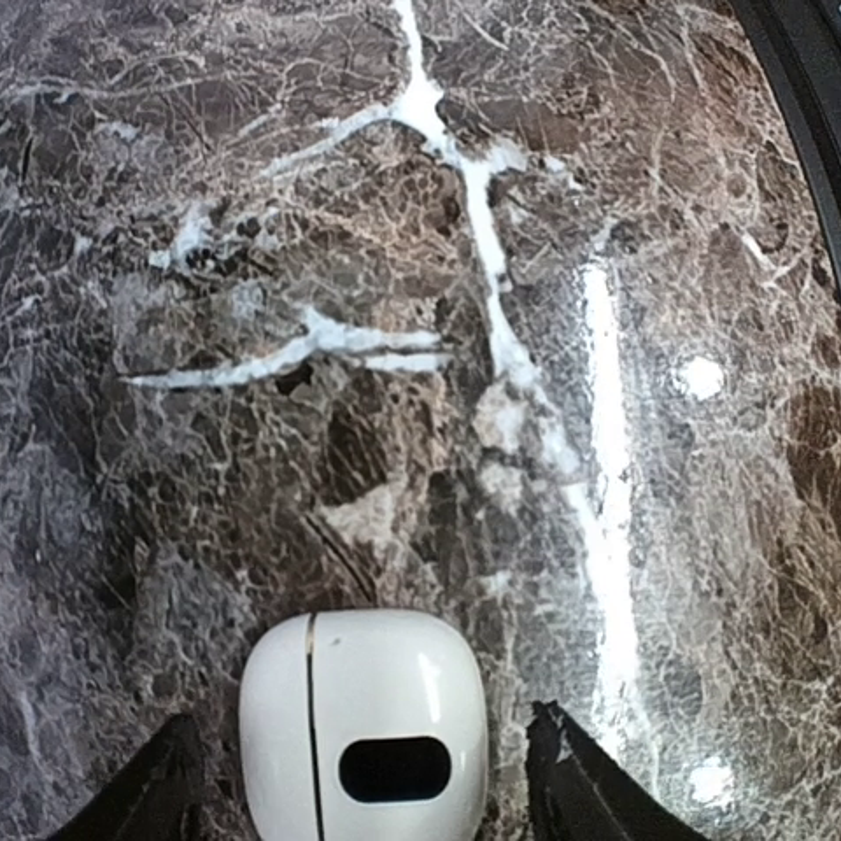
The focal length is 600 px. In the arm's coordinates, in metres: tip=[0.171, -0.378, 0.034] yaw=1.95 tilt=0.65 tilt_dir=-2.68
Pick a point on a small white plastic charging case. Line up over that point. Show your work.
Small white plastic charging case: pixel (374, 691)
Spot straight below the gripper: (367, 741)
Error right in the picture ≈ 0.001 m
Error up in the picture ≈ 0.010 m
Picture right, in the arm's axes = (cos(yaw), sin(yaw)) = (cos(1.95), sin(1.95)) = (-0.370, 0.929)
Picture up, in the arm's axes = (-sin(yaw), cos(yaw)) = (-0.929, -0.370)
Move = error right × picture right + error up × picture up = 0.001 × (-0.370, 0.929) + 0.010 × (-0.929, -0.370) = (-0.010, -0.003) m
Goal = tip + move = (0.171, -0.378) + (-0.010, -0.003) = (0.161, -0.381) m
Length of the move = √((-0.010)² + (-0.003)²) = 0.010 m
Lined up before the move (within 0.02 m)? 0.010 < 0.02, so yes
